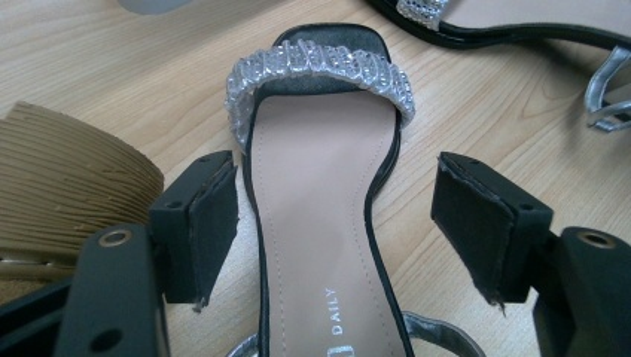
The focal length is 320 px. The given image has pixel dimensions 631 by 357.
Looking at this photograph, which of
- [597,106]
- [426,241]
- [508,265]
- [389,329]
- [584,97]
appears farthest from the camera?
[584,97]

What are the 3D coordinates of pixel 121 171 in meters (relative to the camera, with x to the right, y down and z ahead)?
(-0.062, -0.002, 0.103)

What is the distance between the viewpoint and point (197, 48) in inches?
7.99

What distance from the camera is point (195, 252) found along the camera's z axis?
2.84 inches

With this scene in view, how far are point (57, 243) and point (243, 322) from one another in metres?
0.085

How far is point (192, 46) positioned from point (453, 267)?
0.201 meters

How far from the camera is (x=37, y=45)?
0.191m

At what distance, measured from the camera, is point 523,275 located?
75mm

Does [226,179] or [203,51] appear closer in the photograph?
[226,179]

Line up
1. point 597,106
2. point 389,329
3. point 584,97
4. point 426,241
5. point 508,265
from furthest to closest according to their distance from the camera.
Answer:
1. point 584,97
2. point 597,106
3. point 426,241
4. point 389,329
5. point 508,265

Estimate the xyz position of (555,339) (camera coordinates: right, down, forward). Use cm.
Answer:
(4.6, 3.1, 6.1)

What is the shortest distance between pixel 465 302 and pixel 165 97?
0.197 metres

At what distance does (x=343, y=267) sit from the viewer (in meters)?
0.125

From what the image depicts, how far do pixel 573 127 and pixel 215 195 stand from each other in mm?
238

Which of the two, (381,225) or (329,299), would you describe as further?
(381,225)

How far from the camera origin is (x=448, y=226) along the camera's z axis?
9.7 centimetres

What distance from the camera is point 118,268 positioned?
0.196ft

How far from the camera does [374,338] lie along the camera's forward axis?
4.25 inches

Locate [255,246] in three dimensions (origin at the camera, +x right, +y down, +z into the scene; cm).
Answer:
(-2.9, 3.4, 16.0)

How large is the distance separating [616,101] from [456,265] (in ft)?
0.467

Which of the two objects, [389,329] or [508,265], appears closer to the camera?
[508,265]

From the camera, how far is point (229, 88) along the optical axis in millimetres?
150

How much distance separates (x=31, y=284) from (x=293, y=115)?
0.126m
